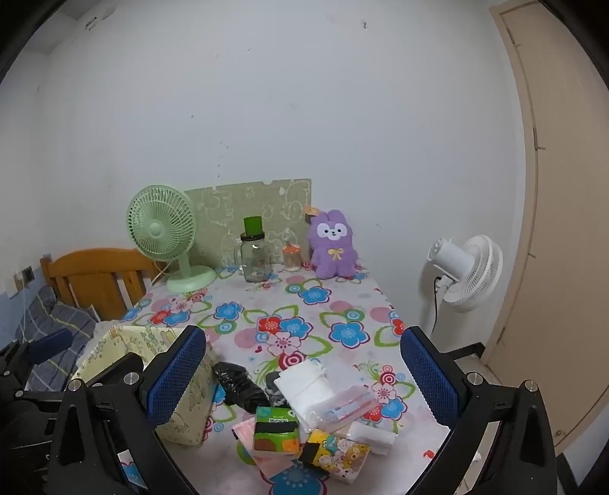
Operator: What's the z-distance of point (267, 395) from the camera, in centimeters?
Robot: 29.3 cm
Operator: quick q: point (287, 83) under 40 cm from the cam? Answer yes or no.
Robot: no
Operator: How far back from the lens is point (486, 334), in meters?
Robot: 1.048 m
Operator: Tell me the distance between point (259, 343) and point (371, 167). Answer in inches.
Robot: 25.0 in
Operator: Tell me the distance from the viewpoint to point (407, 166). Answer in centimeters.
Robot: 71.8 cm
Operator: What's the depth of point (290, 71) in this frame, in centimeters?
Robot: 58.2 cm
